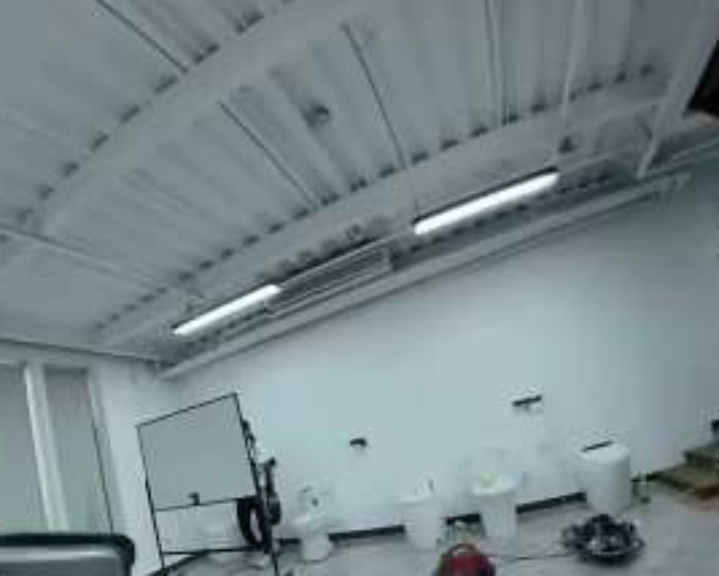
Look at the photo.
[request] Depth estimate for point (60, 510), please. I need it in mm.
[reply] 2704 millimetres
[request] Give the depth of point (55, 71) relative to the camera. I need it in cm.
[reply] 150.8 centimetres
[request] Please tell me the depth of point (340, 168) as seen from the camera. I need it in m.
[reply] 3.190 metres
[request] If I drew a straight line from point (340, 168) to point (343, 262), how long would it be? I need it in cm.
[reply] 119.6 centimetres
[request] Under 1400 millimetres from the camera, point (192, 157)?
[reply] No
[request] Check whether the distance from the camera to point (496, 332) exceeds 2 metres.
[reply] Yes
